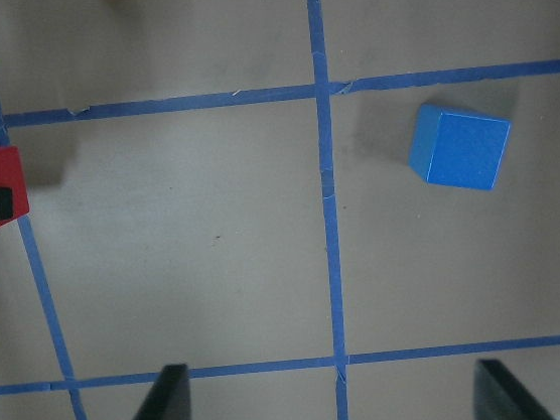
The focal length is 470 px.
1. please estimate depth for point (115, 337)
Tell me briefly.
The z-distance from the camera to point (115, 337) is 16.4 inches.
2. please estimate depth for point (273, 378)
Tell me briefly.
The z-distance from the camera to point (273, 378) is 16.9 inches.
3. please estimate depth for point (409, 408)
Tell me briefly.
The z-distance from the camera to point (409, 408) is 17.3 inches.
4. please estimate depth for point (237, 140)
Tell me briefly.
The z-distance from the camera to point (237, 140) is 14.1 inches.
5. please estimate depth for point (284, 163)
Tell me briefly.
The z-distance from the camera to point (284, 163) is 14.3 inches.
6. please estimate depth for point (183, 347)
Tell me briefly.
The z-distance from the camera to point (183, 347) is 16.5 inches.
